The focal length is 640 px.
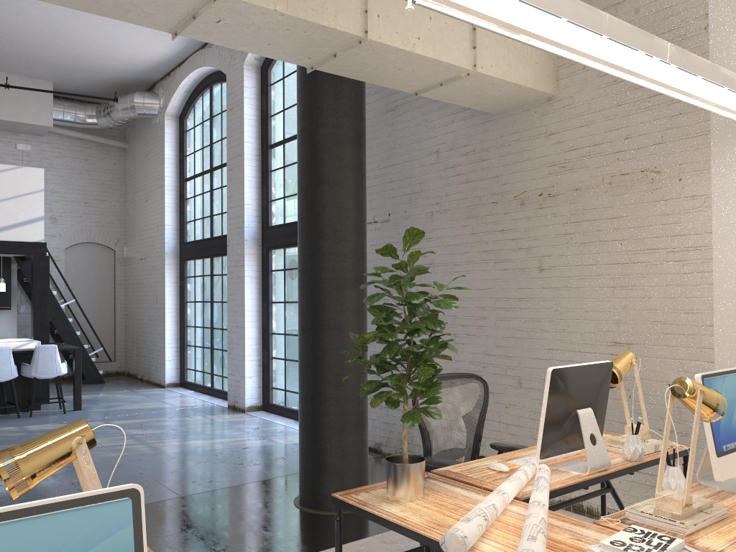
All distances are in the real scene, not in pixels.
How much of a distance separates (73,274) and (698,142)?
1147 centimetres

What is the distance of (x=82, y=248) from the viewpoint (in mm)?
12436

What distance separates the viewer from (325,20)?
3.42 m

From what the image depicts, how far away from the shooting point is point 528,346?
484cm

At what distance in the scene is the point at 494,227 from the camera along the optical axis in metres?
5.11

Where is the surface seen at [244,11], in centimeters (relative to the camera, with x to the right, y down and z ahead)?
(-63, -139, 324)

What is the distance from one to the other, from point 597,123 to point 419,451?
126 inches

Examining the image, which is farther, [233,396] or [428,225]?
[233,396]

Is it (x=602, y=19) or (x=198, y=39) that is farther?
(x=198, y=39)

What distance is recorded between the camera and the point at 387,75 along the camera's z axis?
4.19 m

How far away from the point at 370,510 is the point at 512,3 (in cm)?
183

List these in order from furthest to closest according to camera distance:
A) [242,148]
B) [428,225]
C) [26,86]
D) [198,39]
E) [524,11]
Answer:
[26,86]
[242,148]
[428,225]
[198,39]
[524,11]

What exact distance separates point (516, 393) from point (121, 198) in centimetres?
1032

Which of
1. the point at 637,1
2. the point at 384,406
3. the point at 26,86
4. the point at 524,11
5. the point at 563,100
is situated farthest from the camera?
the point at 26,86

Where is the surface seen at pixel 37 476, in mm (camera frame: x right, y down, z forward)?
(-820, 473, 1578)

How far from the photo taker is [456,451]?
144 inches

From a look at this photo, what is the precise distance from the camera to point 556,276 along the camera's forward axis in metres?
4.64

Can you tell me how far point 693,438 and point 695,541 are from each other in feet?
1.12

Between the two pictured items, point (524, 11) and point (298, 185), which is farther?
point (298, 185)

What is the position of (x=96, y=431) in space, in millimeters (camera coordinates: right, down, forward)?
(-3165, 1701, 7435)

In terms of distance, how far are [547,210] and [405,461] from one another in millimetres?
2766

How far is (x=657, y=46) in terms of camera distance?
241 centimetres

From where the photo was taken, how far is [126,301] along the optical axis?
501 inches
